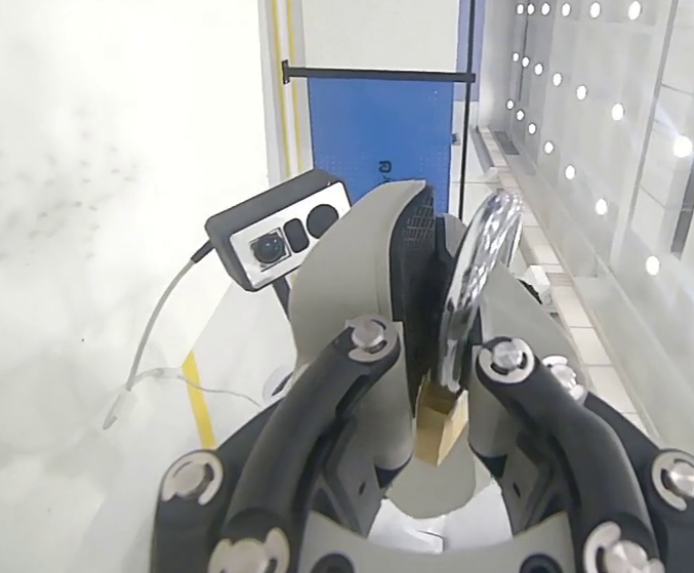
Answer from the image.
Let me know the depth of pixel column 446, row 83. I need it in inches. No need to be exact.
113 in
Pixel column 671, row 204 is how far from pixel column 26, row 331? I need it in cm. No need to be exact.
885 cm
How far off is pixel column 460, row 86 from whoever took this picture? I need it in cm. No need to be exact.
291 cm
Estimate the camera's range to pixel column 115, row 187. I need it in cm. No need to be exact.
35 cm
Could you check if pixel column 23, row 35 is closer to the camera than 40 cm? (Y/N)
Y
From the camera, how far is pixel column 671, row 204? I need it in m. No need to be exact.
7.12 m
